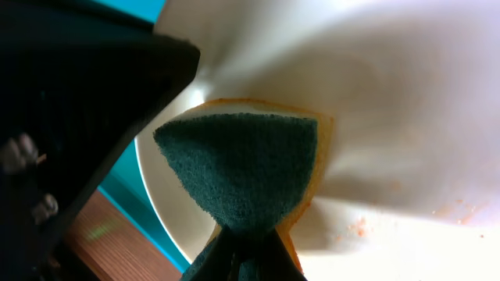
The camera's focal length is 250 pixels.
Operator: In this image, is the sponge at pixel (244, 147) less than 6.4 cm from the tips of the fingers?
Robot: yes
